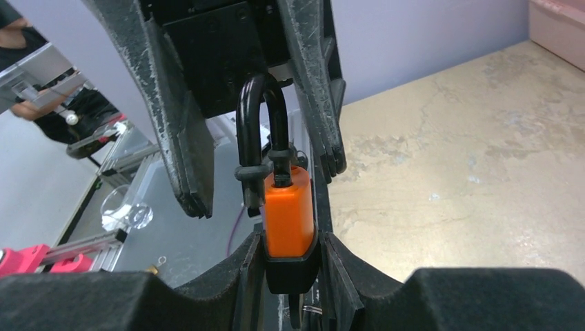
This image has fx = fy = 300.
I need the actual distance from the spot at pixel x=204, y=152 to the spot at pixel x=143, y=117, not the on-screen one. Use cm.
106.1
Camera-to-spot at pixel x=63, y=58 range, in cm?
103.9
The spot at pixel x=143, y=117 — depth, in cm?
103.8
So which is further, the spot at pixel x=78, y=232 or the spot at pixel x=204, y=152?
spot at pixel x=78, y=232
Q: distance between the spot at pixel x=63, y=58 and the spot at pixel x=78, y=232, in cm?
189.1
